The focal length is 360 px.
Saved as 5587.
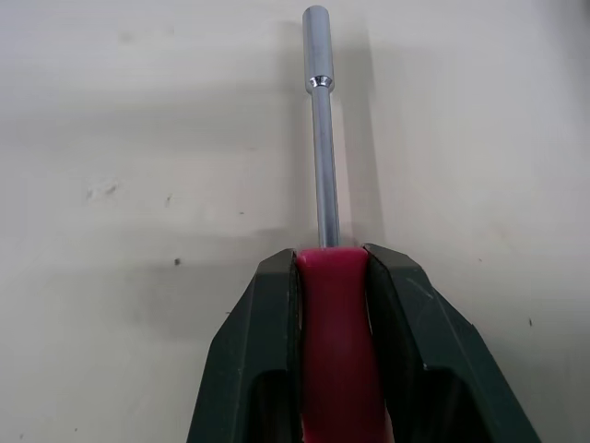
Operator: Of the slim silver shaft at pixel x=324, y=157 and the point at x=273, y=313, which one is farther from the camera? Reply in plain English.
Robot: The slim silver shaft at pixel x=324, y=157, I'd say.
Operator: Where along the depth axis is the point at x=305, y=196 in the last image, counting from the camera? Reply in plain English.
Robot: I'd say 110 millimeters.
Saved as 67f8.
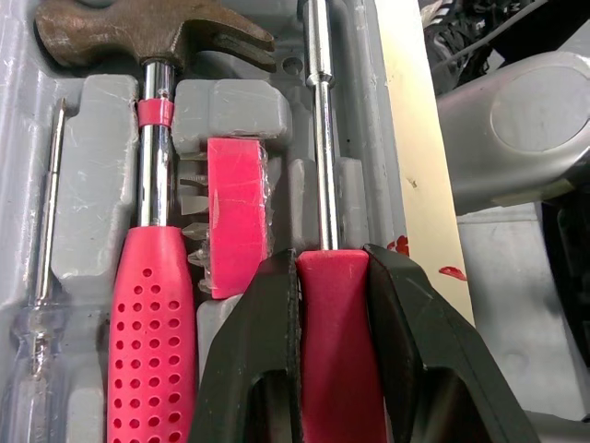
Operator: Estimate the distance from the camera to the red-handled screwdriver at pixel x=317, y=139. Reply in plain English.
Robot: Its depth is about 106 millimeters.
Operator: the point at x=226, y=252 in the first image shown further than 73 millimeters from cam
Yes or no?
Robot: yes
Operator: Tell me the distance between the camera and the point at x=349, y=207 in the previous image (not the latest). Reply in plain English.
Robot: It's roughly 109 millimeters from the lens.
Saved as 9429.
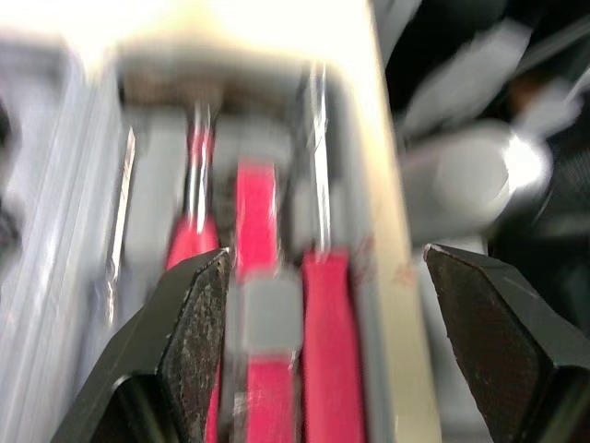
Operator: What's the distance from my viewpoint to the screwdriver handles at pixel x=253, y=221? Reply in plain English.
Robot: I'd estimate 141 millimeters.
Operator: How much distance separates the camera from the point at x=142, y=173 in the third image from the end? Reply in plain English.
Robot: The camera is 115 millimeters from the point at x=142, y=173 in the third image from the end.
